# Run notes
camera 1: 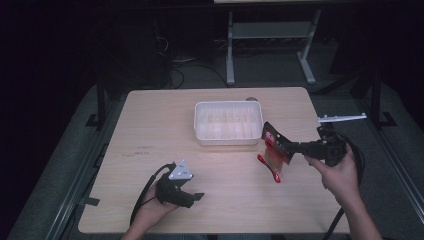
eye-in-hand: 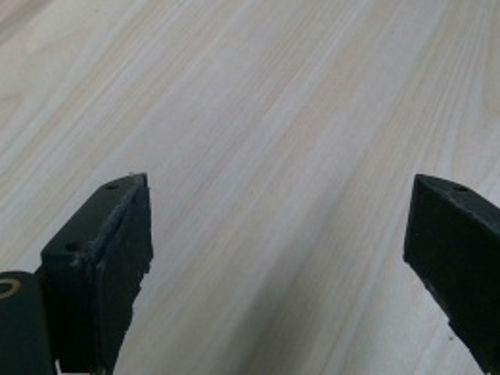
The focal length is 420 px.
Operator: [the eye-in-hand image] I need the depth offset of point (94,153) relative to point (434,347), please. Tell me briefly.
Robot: Behind point (434,347), at a greater camera distance, sits point (94,153), by 0.022 metres.
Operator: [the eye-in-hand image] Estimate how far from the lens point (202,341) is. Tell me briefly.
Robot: Looking through the camera, point (202,341) is about 0.134 metres away.
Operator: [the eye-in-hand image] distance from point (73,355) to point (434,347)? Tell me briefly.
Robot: Point (434,347) lies at a distance from point (73,355) of about 0.112 metres.
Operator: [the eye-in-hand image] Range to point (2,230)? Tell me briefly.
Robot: The depth of point (2,230) is 0.145 metres.
